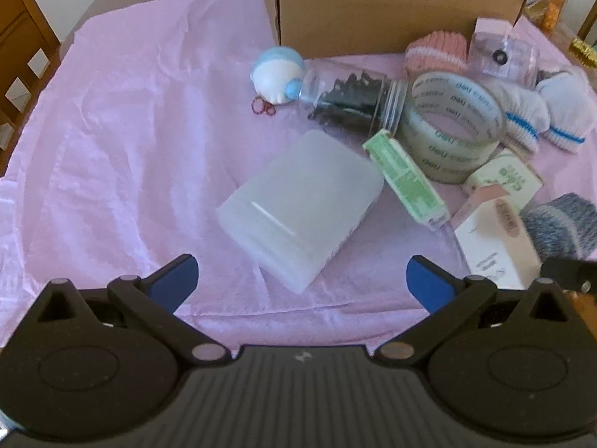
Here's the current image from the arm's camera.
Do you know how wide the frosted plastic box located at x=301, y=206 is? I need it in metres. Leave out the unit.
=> 0.063
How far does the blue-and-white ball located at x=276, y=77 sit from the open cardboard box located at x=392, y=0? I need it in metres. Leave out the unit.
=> 0.139
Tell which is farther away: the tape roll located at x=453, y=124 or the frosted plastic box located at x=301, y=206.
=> tape roll
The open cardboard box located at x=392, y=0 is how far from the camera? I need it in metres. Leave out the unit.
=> 0.259
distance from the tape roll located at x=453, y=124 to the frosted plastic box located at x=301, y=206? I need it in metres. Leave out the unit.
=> 0.173
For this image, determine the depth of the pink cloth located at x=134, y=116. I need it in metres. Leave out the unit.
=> 0.264
